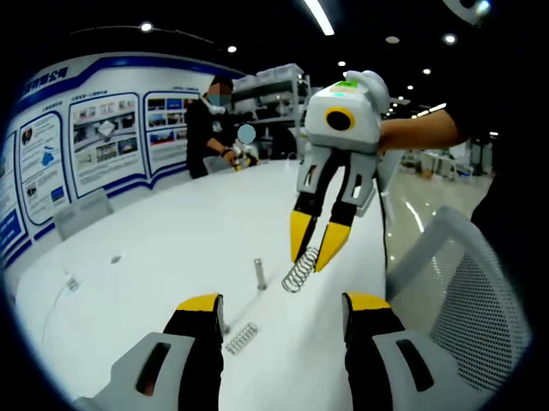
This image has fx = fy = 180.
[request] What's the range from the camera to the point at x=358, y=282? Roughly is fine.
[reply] About 27 cm.
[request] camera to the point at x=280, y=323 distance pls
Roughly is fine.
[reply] Depth: 22 cm.
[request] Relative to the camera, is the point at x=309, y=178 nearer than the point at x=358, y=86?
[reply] No.
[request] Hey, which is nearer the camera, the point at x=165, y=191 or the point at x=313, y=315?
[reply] The closer one is the point at x=313, y=315.
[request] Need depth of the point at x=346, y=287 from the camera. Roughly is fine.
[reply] About 27 cm.
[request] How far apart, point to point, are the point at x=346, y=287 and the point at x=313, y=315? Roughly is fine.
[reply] About 8 cm.
